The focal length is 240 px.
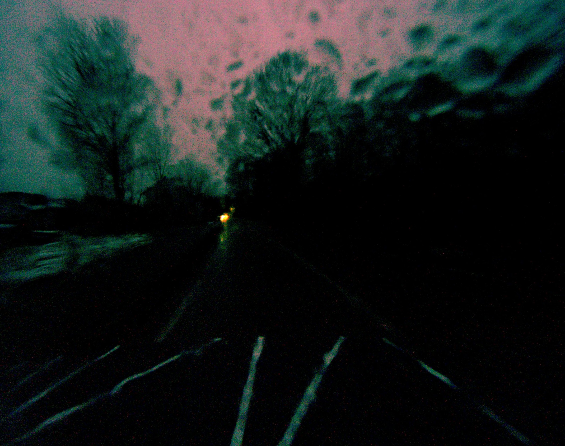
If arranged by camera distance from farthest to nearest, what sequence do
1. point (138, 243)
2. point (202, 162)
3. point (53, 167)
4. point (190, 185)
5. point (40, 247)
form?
point (190, 185), point (202, 162), point (53, 167), point (138, 243), point (40, 247)

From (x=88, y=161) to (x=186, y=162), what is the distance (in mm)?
26244

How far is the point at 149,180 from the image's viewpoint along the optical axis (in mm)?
40541

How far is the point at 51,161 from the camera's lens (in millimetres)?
16852

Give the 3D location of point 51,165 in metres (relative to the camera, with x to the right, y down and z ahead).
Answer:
(-19.76, -4.72, 17.03)

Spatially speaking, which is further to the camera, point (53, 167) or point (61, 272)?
point (53, 167)

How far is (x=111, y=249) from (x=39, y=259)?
358cm

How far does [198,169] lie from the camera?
39.8m

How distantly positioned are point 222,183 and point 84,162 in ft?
93.9

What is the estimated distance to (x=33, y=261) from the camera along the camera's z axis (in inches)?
269

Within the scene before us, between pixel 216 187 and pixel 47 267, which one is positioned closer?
pixel 47 267

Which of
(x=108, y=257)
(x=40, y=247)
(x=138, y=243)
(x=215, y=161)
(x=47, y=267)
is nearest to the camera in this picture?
(x=47, y=267)

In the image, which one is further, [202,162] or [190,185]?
[190,185]

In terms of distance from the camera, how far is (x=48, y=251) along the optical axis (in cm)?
845

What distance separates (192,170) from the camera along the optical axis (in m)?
41.4

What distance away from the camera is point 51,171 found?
16.7 m

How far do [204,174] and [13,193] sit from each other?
42.5 metres

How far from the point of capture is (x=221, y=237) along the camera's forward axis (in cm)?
1708

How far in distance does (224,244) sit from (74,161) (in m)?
14.4

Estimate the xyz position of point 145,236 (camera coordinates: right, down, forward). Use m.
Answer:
(-10.49, 0.94, 15.80)

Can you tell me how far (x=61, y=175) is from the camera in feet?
46.3

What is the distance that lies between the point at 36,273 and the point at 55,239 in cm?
1411

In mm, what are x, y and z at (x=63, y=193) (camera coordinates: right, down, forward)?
(-16871, -2201, 15465)
